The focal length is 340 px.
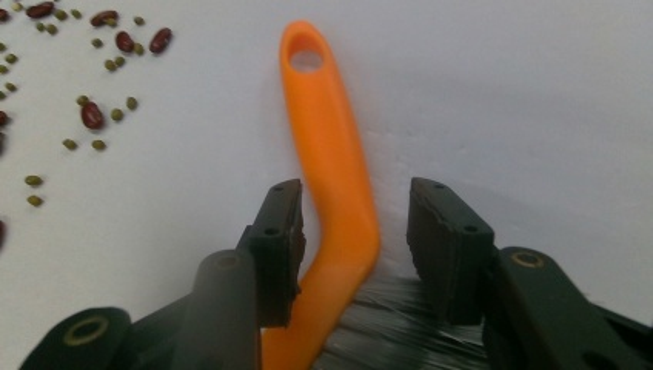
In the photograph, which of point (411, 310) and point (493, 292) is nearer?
point (493, 292)

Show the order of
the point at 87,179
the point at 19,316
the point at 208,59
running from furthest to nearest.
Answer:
1. the point at 208,59
2. the point at 87,179
3. the point at 19,316

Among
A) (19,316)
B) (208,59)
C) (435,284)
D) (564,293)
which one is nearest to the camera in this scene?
(564,293)

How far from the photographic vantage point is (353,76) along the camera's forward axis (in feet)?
0.50

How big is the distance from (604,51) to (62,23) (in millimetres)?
273

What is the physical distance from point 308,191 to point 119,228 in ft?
0.25

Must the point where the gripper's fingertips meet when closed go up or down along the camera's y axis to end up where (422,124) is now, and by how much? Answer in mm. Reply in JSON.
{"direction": "up", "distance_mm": 31}

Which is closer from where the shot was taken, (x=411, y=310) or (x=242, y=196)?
(x=411, y=310)

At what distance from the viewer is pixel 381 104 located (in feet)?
0.47

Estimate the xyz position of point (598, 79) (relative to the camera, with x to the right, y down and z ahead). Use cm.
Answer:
(11.6, -4.5, 14.1)

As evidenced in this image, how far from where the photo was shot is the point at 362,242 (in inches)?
3.62

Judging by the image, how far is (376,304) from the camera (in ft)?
0.29

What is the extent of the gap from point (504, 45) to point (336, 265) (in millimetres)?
133

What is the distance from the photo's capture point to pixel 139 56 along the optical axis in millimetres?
168

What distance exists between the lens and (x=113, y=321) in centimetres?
5.5

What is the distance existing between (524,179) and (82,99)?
194 mm

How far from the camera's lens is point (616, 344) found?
4.8 centimetres

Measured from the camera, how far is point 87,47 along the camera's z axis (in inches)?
6.85

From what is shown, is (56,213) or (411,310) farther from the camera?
(56,213)

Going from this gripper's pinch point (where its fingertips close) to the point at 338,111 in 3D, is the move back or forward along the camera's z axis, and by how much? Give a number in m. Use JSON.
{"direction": "forward", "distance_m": 0.019}

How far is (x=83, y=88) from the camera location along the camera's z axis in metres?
0.16

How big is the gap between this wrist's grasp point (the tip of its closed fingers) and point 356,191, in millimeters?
15

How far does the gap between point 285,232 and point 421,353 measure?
0.152 ft

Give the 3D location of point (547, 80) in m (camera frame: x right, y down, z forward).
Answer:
(0.095, -0.044, 0.143)

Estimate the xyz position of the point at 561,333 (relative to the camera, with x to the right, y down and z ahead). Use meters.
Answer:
(0.035, 0.022, 0.050)

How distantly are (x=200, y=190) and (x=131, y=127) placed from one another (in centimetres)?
4.9

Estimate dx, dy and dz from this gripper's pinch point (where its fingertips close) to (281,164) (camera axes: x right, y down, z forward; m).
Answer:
(-0.027, -0.015, 0.022)
